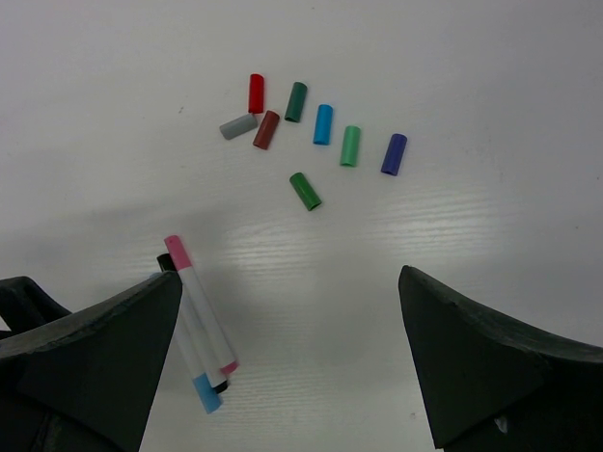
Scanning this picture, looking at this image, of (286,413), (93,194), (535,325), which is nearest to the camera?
(535,325)

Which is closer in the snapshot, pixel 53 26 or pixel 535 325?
pixel 535 325

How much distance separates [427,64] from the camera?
298 millimetres

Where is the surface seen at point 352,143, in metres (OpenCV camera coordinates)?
(0.040, -0.065, 0.297)

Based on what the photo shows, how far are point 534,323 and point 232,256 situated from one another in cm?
23.3

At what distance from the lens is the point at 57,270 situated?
1.130 feet

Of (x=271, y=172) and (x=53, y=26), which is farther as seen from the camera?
(x=53, y=26)

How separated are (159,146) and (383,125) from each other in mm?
193

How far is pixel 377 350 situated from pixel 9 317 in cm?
23.2

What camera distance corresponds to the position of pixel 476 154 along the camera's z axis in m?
0.287

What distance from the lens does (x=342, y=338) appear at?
29.4 cm

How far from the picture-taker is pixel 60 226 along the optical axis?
1.140 ft

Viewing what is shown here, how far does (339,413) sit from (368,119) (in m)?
0.232

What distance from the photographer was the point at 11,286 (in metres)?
0.179

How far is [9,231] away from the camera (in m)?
0.357

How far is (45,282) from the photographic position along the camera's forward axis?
1.134 ft

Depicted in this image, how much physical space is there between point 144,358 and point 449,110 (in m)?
0.273

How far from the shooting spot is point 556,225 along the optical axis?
27.3cm

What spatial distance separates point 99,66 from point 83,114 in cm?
4.8

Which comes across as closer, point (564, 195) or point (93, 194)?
point (564, 195)

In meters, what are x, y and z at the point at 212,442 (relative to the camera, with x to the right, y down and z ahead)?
(-0.072, 0.177, 0.306)

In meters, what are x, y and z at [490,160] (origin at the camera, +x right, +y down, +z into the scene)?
(0.142, -0.049, 0.285)

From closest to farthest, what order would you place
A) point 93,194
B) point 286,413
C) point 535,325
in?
point 535,325
point 286,413
point 93,194
